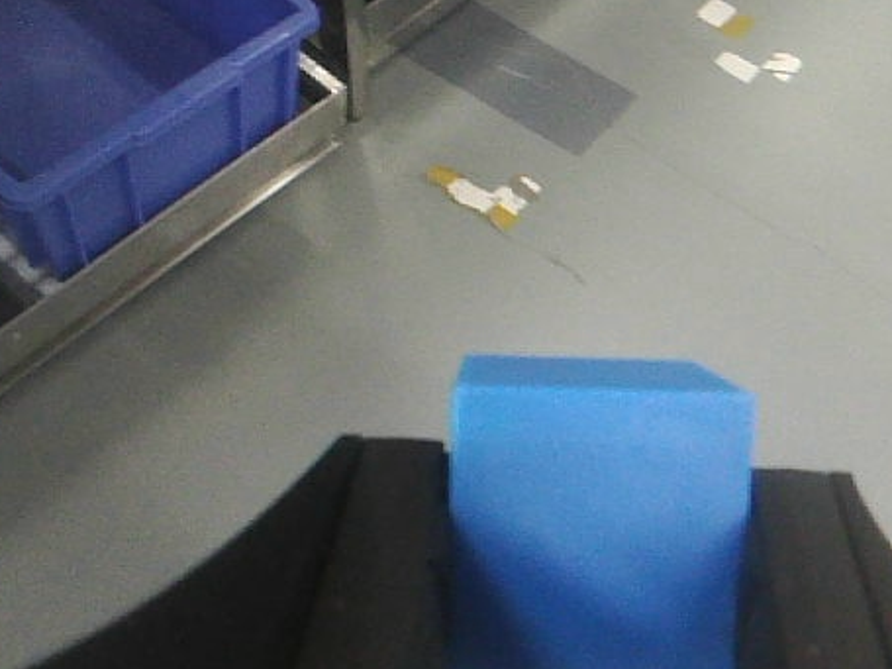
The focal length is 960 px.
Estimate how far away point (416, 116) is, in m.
1.462
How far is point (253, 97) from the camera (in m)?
1.279
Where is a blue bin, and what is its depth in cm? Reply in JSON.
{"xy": [134, 38], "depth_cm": 152.8}
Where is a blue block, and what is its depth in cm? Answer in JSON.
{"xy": [600, 473], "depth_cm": 10.2}
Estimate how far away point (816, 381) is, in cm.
106.1
